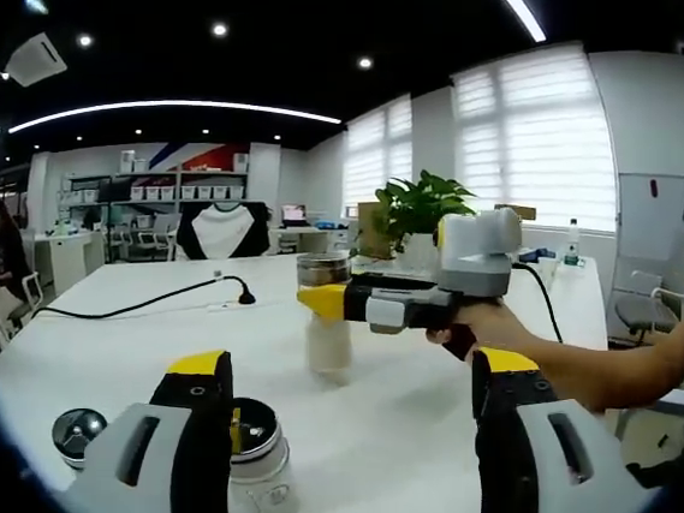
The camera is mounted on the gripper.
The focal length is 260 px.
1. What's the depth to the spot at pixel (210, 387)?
approximately 0.07 m
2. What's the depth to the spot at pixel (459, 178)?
approximately 2.41 m
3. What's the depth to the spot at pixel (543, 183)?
approximately 1.62 m
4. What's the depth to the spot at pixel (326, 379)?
approximately 0.27 m
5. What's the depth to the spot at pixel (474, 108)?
approximately 2.09 m
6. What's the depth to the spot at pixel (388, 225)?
approximately 0.92 m
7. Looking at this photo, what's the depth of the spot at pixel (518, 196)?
approximately 1.87 m
